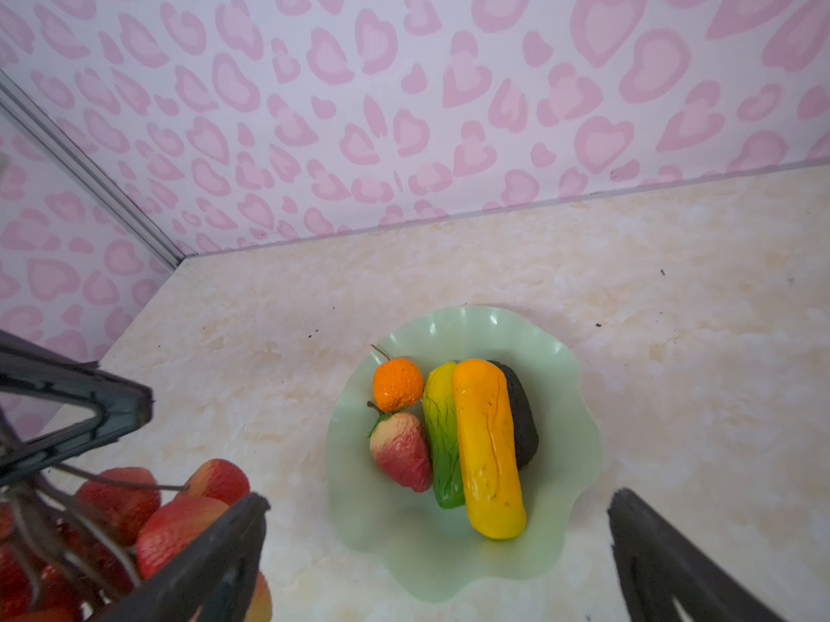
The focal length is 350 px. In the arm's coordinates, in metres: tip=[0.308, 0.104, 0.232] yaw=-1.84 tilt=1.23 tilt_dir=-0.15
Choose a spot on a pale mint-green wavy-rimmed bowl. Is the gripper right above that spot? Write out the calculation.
Pale mint-green wavy-rimmed bowl: at (391, 523)
Where the gripper would land: (526, 598)
Offset right in the image: about -0.095 m
Offset up in the image: about 0.046 m
Image right, in the arm's axes = (cos(yaw), sin(yaw)) = (cos(-1.84), sin(-1.84)) = (-0.266, -0.964)
Image up, in the arm's axes = (-sin(yaw), cos(yaw)) = (0.964, -0.266)
Move = offset right * image right + offset up * image up = -0.095 * (-0.266, -0.964) + 0.046 * (0.964, -0.266) = (0.070, 0.079) m
Goal = tip + move = (0.308, 0.104) + (0.070, 0.079) = (0.378, 0.183) m
Distance to move = sqrt(0.070^2 + 0.079^2) = 0.106 m
Lined up (within 0.02 m)? 0.106 >= 0.02, so no
